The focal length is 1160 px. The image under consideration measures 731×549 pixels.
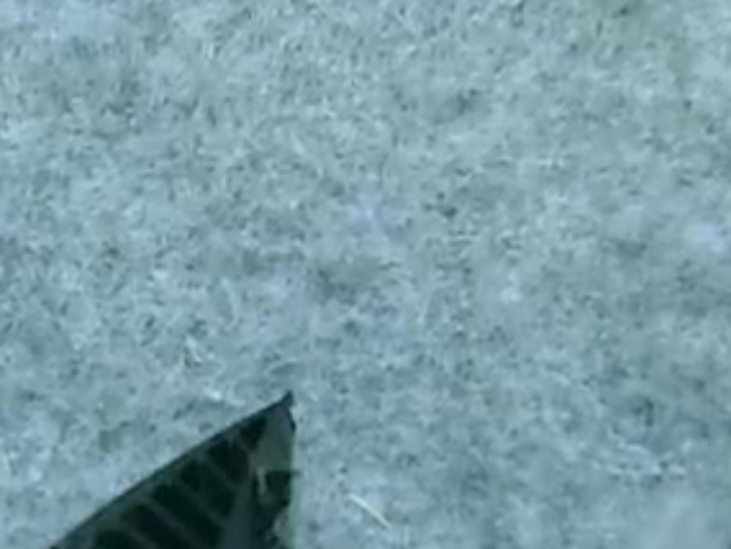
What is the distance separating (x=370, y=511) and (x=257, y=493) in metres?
0.03

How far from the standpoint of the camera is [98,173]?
0.16m

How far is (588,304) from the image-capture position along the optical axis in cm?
14.3

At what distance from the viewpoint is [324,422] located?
0.479ft

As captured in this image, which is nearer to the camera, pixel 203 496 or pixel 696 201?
pixel 203 496

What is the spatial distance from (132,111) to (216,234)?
2.2cm

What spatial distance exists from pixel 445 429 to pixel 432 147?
36 millimetres

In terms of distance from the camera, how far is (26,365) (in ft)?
0.51

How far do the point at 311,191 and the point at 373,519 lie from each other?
4.3 centimetres

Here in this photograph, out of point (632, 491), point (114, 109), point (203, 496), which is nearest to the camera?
point (203, 496)

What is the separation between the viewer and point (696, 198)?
0.14 metres

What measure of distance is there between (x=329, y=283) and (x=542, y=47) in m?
0.04

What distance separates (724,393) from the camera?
0.453 ft

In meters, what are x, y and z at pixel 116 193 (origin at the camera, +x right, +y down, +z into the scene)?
(-0.034, -0.011, 0.157)

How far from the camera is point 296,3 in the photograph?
6.19 inches

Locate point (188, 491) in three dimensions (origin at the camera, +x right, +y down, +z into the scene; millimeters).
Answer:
(-17, 21, 114)

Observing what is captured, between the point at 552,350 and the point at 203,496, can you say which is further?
the point at 552,350

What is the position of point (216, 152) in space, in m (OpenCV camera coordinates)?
(-0.020, -0.016, 0.156)

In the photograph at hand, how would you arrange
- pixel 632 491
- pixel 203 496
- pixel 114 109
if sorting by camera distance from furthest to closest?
1. pixel 114 109
2. pixel 632 491
3. pixel 203 496

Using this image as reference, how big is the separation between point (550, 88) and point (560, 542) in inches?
2.22

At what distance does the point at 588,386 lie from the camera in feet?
0.46

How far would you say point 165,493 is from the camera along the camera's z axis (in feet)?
0.37

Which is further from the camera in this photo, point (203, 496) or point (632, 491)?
point (632, 491)
